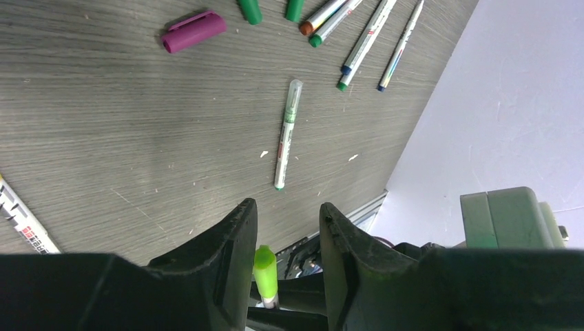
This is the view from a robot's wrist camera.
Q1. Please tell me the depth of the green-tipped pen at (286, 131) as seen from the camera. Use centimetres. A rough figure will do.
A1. Approx. 31 cm

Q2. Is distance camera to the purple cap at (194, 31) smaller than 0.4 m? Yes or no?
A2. Yes

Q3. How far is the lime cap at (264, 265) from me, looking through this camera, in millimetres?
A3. Approx. 141 mm

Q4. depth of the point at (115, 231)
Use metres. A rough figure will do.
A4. Approx. 0.22 m

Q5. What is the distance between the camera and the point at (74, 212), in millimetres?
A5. Approx. 194 mm

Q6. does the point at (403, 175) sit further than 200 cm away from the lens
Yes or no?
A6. No

